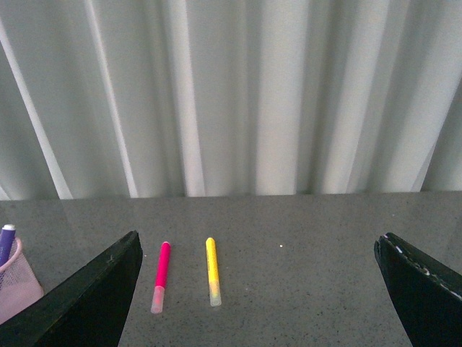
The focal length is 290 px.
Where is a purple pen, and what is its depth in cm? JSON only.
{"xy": [7, 236], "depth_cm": 36.2}
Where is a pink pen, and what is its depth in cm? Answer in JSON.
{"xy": [162, 267], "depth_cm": 46.1}
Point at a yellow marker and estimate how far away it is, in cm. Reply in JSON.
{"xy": [212, 267], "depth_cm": 46.1}
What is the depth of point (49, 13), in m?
0.490
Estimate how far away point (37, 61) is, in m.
0.509
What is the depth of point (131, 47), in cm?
50.7
